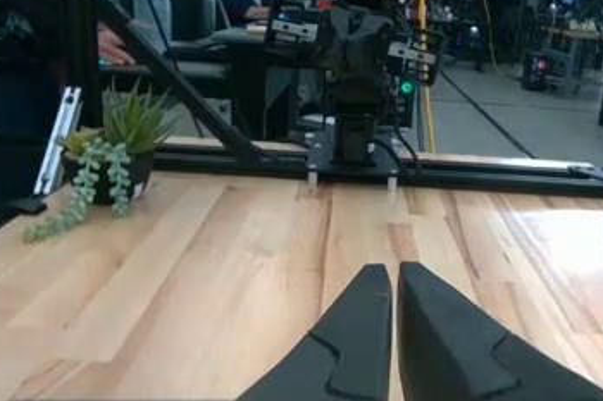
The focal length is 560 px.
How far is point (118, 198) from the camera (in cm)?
60.9
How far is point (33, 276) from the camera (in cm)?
47.7
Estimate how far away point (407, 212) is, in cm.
67.6
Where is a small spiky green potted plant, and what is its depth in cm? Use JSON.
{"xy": [107, 152], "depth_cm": 59.9}
